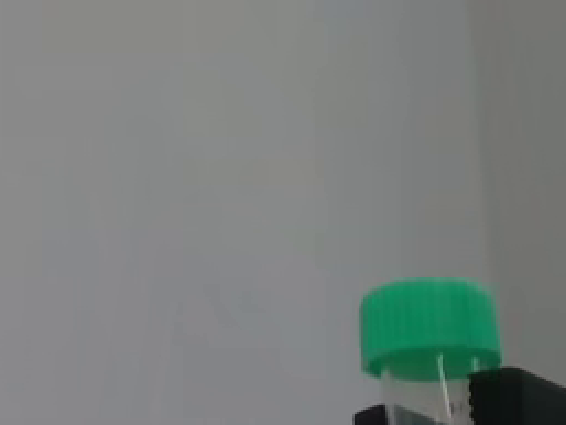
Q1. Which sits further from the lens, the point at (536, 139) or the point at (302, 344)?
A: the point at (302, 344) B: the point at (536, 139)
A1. B

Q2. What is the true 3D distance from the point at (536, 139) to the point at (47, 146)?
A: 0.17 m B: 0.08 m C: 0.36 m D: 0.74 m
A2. C

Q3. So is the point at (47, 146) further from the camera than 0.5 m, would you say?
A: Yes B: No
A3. A

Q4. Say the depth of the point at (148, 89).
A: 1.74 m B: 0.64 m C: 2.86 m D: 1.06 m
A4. B

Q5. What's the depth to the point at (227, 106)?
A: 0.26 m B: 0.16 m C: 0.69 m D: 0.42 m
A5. C

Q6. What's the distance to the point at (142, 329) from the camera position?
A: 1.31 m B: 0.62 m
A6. B

